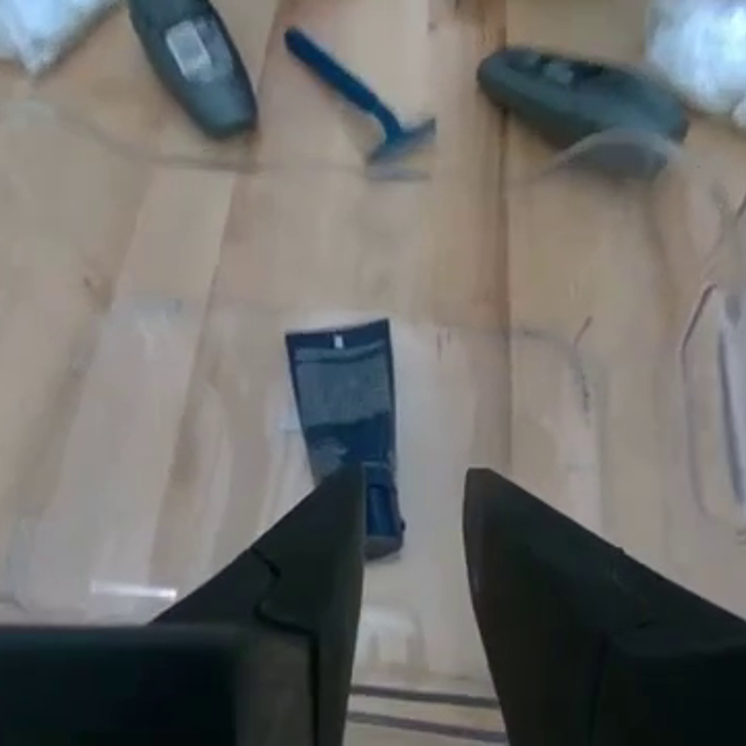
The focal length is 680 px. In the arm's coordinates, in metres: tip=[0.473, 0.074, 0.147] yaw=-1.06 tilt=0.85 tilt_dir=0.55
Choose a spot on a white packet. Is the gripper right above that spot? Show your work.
White packet: at (726, 44)
Going straight down, the gripper lands at: (409, 628)
Offset right in the image: about 0.170 m
Offset up in the image: about 0.282 m
Image right, in the arm's axes = (cos(yaw), sin(yaw)) = (cos(-1.06), sin(-1.06)) = (0.489, -0.872)
Image up, in the arm's axes = (-sin(yaw), cos(yaw)) = (0.872, 0.489)
Move = offset right * image right + offset up * image up = 0.170 * (0.489, -0.872) + 0.282 * (0.872, 0.489) = (0.329, -0.010) m
Target = tip + move = (0.473, 0.074) + (0.329, -0.010) = (0.802, 0.064) m
Length of the move = sqrt(0.329^2 + (-0.010)^2) = 0.329 m
Lined up (within 0.02 m)? 0.329 >= 0.02, so no
